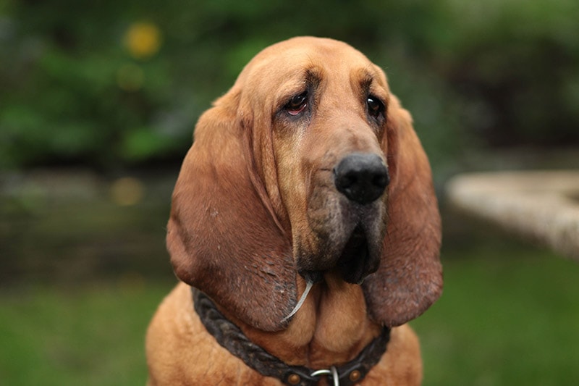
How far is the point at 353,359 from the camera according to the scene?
9.52 ft

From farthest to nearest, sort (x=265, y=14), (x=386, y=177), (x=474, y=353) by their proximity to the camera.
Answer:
(x=265, y=14) > (x=474, y=353) > (x=386, y=177)

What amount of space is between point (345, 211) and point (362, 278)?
362mm

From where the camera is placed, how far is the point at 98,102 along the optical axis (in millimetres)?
6770

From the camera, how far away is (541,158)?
326 inches

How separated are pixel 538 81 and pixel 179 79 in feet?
13.3

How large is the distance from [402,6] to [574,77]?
225 centimetres

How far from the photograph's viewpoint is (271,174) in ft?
9.28

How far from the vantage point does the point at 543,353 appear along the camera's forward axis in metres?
5.22

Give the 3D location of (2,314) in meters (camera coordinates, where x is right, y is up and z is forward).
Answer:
(-2.51, -1.07, 6.35)

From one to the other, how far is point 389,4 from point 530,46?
6.55 ft

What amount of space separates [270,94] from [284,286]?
0.74 m

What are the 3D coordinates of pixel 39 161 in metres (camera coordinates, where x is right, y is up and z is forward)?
(-2.43, 0.31, 7.04)

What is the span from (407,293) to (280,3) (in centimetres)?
415

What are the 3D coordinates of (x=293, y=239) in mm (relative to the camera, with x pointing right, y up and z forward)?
(15, -174, 2715)

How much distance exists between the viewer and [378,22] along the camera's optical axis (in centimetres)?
686

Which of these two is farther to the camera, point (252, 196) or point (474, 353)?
point (474, 353)

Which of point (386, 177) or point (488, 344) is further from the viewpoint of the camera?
point (488, 344)

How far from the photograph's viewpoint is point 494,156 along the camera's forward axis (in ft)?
26.9

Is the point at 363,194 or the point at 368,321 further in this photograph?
the point at 368,321

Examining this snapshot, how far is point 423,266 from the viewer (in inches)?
118

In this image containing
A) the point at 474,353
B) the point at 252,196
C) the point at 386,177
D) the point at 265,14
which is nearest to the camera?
the point at 386,177

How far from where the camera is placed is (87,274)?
7.21 meters
